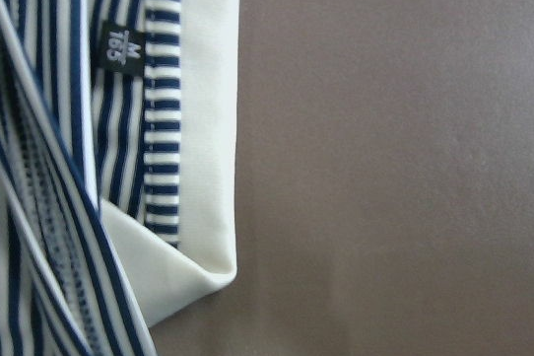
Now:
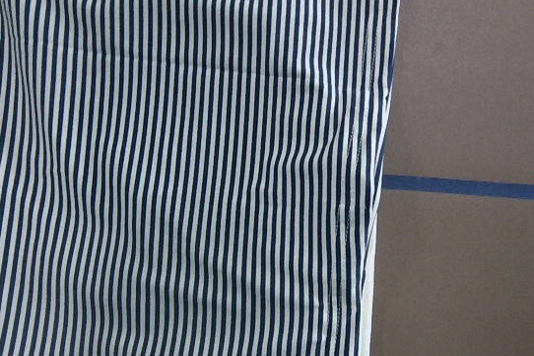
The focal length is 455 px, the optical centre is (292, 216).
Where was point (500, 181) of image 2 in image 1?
out of view
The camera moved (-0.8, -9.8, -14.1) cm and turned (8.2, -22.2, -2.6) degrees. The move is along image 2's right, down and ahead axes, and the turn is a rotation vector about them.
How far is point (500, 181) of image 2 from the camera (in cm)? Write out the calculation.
Same point in image 1: out of view, so can't triangulate
Depth ~ 30.5 cm
